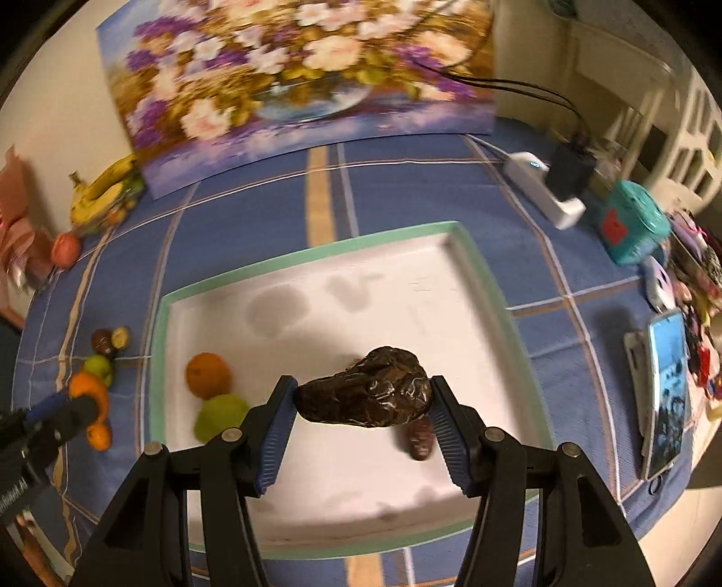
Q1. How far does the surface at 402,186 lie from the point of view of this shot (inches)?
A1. 11.4 in.

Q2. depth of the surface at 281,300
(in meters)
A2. 0.238 m.

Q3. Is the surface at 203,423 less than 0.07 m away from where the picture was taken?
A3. No.

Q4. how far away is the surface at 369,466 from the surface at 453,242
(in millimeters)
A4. 200 mm.

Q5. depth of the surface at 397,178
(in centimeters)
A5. 29.8 cm.

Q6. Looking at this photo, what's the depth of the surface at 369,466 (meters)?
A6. 0.171 m.

